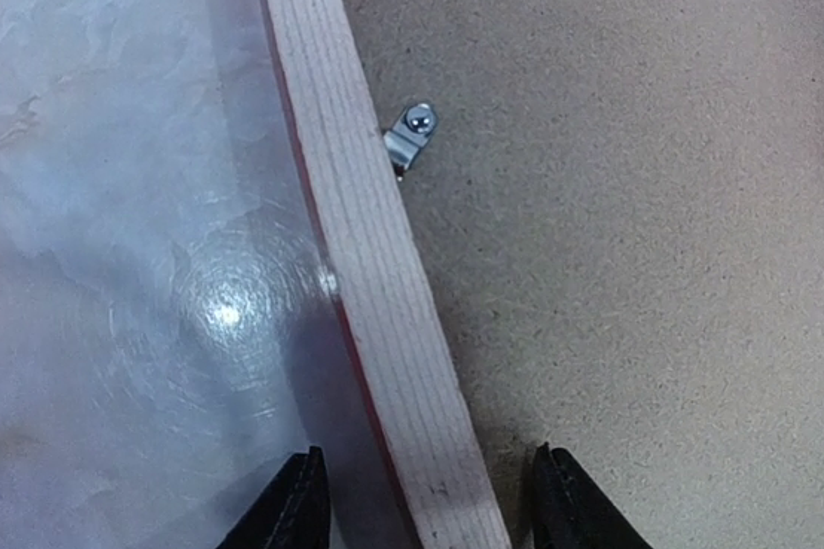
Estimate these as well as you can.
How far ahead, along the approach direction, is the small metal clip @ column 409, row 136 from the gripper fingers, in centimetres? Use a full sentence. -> Depth-wise, along the approach, the small metal clip @ column 409, row 136 lies in front of the fingers by 4.6 centimetres.
